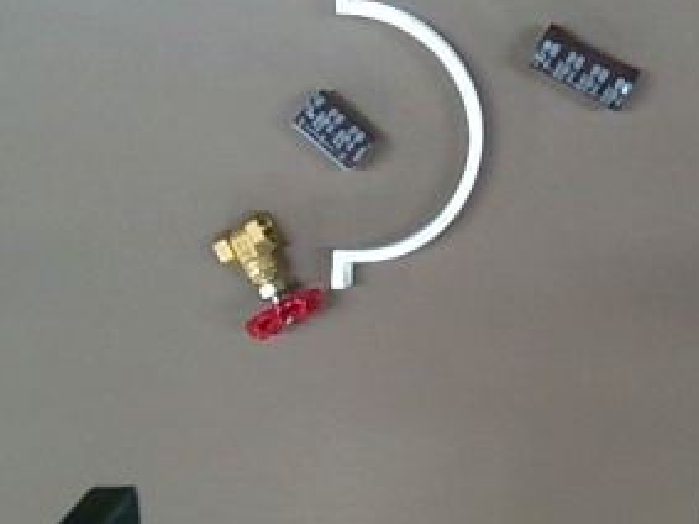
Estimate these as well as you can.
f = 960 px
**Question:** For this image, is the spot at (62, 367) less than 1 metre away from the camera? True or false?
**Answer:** True.

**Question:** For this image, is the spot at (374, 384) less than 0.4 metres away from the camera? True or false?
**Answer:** False.

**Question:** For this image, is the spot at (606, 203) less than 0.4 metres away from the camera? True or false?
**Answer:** False.

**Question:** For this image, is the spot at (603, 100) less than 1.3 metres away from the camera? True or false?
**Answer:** True.

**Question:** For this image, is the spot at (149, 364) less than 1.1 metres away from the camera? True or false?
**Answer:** True.

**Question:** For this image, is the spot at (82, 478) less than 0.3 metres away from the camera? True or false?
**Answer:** False.

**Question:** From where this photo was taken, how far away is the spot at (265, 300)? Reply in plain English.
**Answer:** 0.653 metres from the camera.

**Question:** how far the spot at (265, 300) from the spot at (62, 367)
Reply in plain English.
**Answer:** Approximately 0.152 metres.

